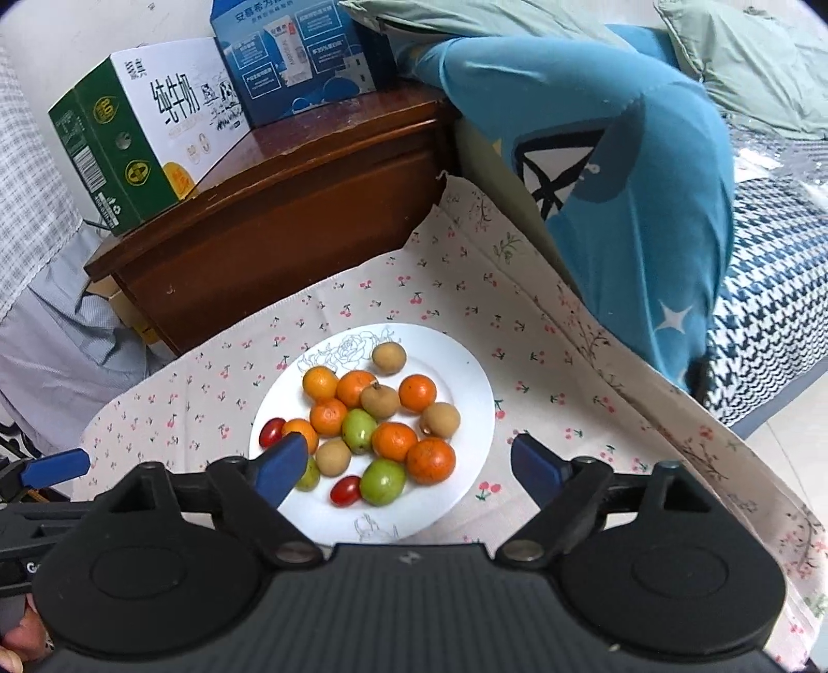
Input: Which 3D move takes the green milk carton box seen at (156, 115) to the white plate seen at (435, 356), stated as camera left/right, up/down and forward/back distances? Report lengths in cm. Count right and down and forward as positive.
Output: 30.4, 26.6, 3.1
Input: Which side is the green fruit seen at (383, 480) on compared to the green milk carton box seen at (156, 115) in the image, right or left?
Output: right
Input: For a robot that picked up the green milk carton box seen at (156, 115), which way would it carry it to reach the red cherry tomato seen at (346, 489), left or right in the frame?
Output: right
Input: Relative to the green fruit seen at (383, 480), how far left/right, up/down and forward/back is the orange seen at (392, 440), using the camera's directions? Report lengths in cm. Positive means right and down and forward.
Output: 0.5, -2.4, 1.6
Input: Hey, can you tell me if the orange seen at (392, 440) is wider than 1.4 cm? Write 1 for yes and 0 for no.
Output: 1
Input: Looking at the gripper camera image, is the green fruit seen at (383, 480) wider than 4.7 cm? Write 1 for yes and 0 for no.
Output: 0
